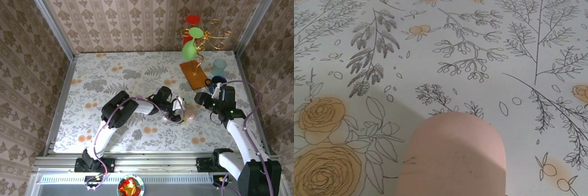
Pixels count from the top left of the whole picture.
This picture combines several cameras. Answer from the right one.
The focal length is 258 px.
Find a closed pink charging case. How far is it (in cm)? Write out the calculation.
Position in the image: (451, 182)
Edge pixels: (398, 181), (505, 192)
Apparent span = √((505 − 398)² + (192 − 181)²) = 108 px
Actual span ≈ 3.9 cm
Distance = focal length × actual span / apparent span = 258 × 3.9 / 108 = 9.3 cm
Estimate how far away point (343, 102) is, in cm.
15.4
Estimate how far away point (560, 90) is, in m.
0.164
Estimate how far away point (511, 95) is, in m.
0.160
